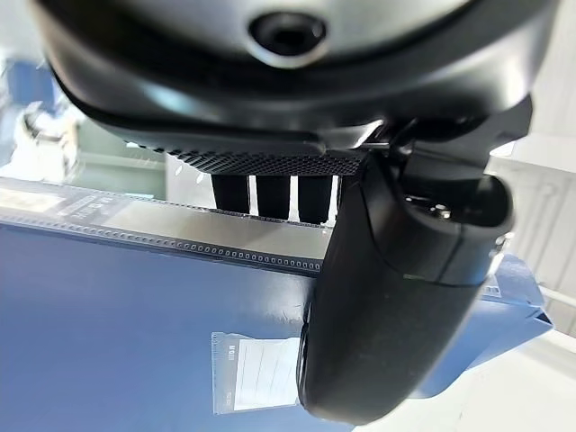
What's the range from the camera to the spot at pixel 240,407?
5.7 in
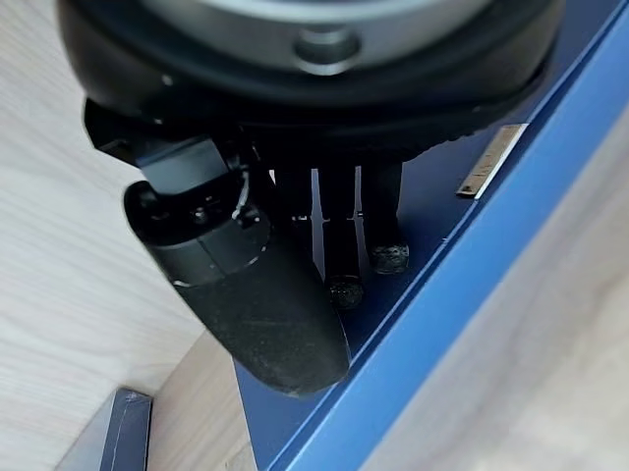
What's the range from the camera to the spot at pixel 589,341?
4.7 in
